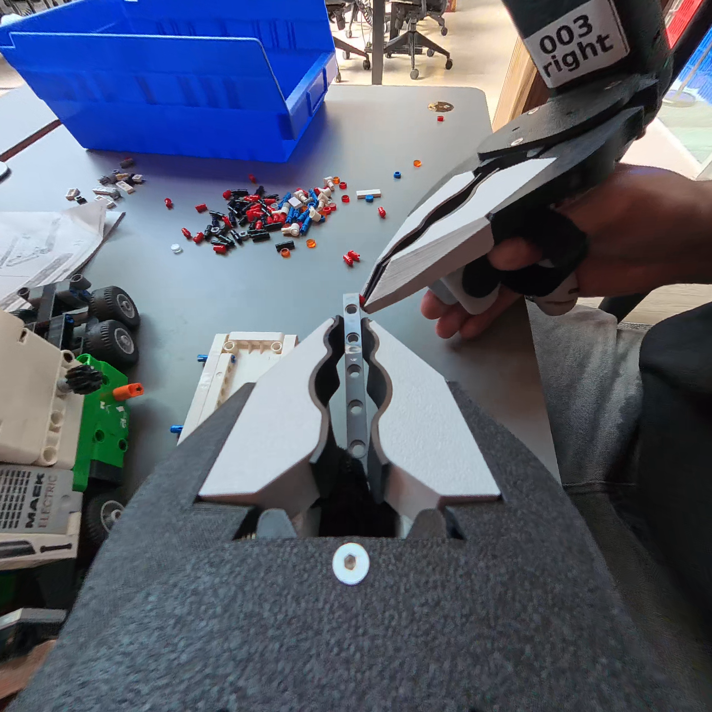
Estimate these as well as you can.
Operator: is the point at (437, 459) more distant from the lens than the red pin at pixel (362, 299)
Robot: Nope
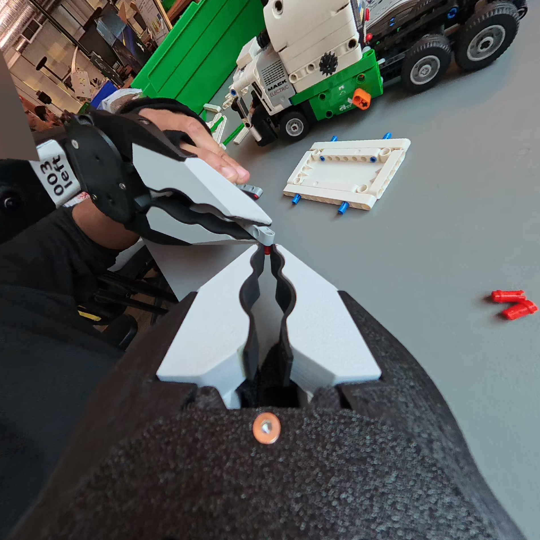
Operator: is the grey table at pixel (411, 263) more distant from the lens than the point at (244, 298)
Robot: Yep
